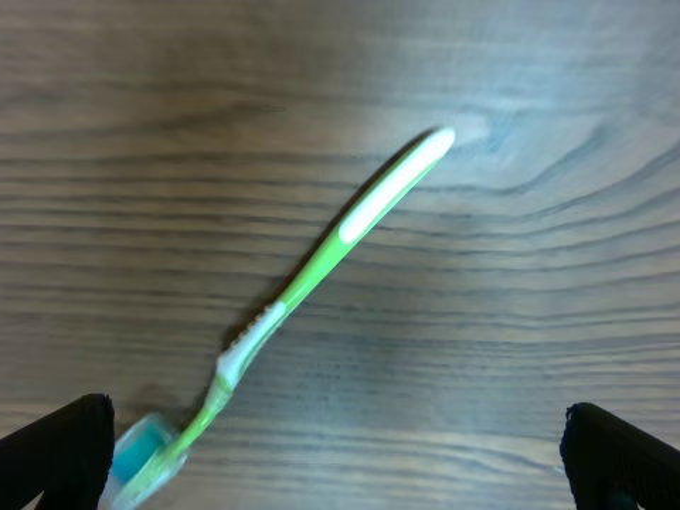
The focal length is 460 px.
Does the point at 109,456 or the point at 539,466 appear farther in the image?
the point at 539,466

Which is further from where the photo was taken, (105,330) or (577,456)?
(105,330)

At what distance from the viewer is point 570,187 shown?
6.54 inches

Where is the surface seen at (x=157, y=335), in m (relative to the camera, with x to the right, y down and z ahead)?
(-0.074, 0.033, 0.187)

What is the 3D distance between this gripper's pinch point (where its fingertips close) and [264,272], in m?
0.092

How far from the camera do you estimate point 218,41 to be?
0.161 m

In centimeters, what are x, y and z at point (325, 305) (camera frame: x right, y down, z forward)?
(-0.6, 2.0, 18.1)

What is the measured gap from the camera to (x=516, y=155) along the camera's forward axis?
0.539ft

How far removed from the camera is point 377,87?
0.530 feet

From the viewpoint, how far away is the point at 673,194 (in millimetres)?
165

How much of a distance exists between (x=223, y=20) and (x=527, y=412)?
7.47 inches

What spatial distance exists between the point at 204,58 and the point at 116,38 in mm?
32

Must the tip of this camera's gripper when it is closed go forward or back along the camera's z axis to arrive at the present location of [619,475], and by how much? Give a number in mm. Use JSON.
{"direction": "back", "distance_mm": 18}

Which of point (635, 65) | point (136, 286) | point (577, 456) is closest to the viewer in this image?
point (577, 456)

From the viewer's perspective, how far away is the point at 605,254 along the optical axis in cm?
17.1

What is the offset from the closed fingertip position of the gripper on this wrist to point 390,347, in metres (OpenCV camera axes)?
(0.021, 0.003, 0.089)

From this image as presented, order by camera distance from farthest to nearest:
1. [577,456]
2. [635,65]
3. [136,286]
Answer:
[136,286], [635,65], [577,456]

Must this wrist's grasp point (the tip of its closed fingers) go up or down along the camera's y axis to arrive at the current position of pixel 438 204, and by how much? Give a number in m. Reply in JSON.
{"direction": "up", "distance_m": 0.053}

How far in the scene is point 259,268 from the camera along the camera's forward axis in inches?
7.03

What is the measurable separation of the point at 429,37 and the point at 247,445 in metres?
0.176

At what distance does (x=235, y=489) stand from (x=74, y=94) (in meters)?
0.174

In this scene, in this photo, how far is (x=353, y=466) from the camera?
0.646ft

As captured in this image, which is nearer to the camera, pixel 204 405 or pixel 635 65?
pixel 635 65

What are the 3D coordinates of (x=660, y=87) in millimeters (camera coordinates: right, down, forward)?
(111, -58, 157)

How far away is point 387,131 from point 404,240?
4.0 cm

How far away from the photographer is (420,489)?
0.650 feet

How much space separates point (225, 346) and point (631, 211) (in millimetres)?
163
